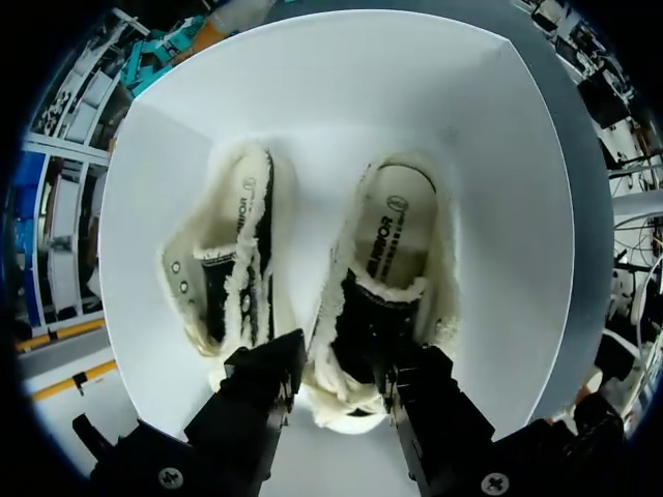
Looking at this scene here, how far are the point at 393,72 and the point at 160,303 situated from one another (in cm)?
28.5

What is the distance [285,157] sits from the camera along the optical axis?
0.687 ft

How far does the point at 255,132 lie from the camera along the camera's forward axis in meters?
0.208

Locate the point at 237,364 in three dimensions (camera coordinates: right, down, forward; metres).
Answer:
(-0.039, 0.043, 0.071)

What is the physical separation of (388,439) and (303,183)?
314 mm

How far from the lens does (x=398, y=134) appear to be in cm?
19.3

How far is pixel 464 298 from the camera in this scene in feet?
0.588

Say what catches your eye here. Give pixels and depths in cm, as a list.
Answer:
- shoe (399, 238): 16.8 cm

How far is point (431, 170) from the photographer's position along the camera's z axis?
0.510 ft

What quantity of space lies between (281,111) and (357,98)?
0.075 metres

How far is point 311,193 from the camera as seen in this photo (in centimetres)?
20.7

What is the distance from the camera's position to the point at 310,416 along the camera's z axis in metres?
0.211

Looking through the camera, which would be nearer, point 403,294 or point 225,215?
point 403,294

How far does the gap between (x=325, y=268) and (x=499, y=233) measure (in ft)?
0.506

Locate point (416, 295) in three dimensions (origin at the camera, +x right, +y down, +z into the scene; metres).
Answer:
(0.048, 0.024, 0.124)

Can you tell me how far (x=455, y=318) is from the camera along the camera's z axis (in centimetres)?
10.0

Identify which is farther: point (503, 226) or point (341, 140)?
point (341, 140)
